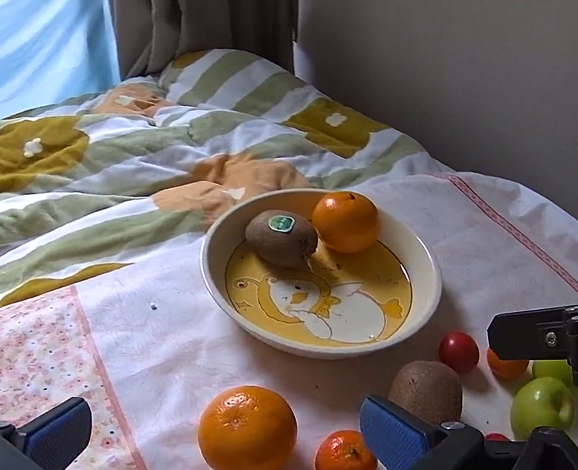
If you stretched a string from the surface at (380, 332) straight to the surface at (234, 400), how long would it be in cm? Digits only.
14
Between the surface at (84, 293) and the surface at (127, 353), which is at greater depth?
surface at (84, 293)
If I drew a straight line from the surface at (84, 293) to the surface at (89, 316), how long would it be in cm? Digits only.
3
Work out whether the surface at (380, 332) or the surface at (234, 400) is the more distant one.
surface at (380, 332)
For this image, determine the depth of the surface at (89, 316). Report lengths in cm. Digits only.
33
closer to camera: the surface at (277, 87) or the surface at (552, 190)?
surface at (552, 190)
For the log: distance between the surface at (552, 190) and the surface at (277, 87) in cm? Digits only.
73
